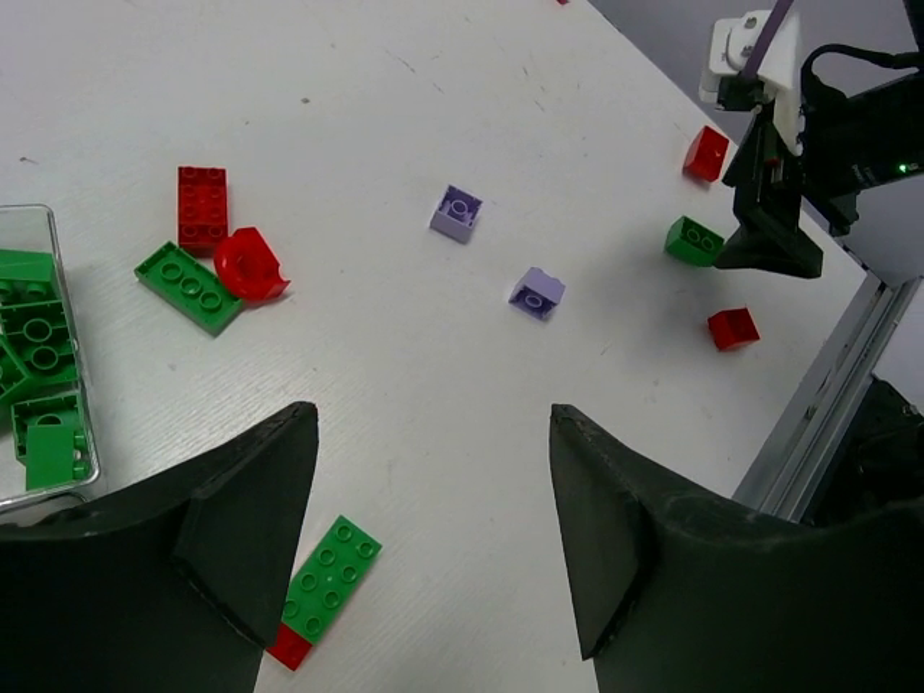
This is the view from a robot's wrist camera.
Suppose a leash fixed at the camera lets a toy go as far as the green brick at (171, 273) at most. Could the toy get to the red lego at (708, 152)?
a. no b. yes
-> a
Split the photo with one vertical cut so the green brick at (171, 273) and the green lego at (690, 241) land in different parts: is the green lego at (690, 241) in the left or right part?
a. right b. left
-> a
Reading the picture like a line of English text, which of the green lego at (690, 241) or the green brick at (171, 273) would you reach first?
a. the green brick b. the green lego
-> a
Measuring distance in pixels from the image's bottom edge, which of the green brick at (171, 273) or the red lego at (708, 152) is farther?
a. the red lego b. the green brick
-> a
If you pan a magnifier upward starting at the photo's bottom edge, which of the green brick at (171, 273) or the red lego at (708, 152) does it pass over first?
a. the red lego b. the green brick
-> b
